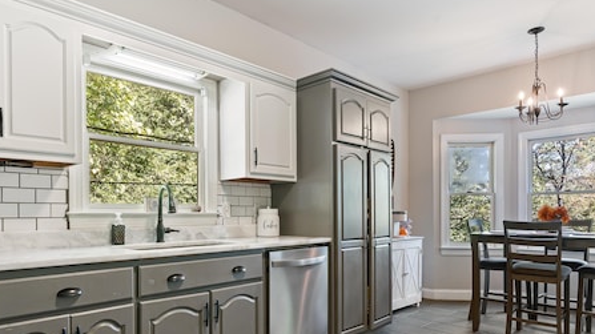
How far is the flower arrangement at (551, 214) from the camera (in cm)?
380.1
